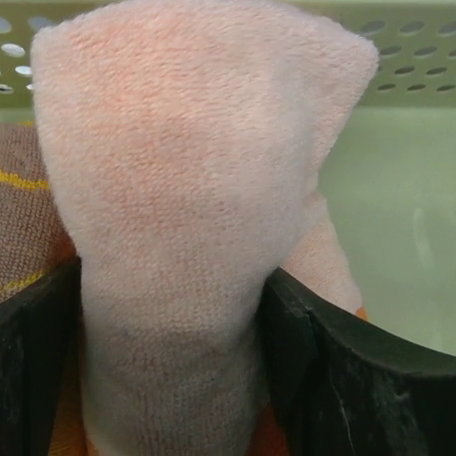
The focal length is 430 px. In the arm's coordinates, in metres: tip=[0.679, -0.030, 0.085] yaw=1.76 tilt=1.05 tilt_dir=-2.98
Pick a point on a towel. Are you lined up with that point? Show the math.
Towel: at (199, 83)
Where the gripper would land if it went straight down: (166, 273)
Offset right in the image ≈ 0.007 m
Offset up in the image ≈ 0.044 m
Image right, in the arm's axes = (cos(yaw), sin(yaw)) = (cos(1.76), sin(1.76)) = (-0.188, 0.982)
Image up, in the arm's axes = (-sin(yaw), cos(yaw)) = (-0.982, -0.188)
Move = offset right · image right + offset up · image up = 0.007 · (-0.188, 0.982) + 0.044 · (-0.982, -0.188) = (-0.045, -0.001) m
Target = tip + move = (0.679, -0.030) + (-0.045, -0.001) = (0.634, -0.031) m
Distance to move = √((-0.045)² + (-0.001)²) = 0.045 m
Lined up (within 0.02 m)? 0.045 ≥ 0.02, so no
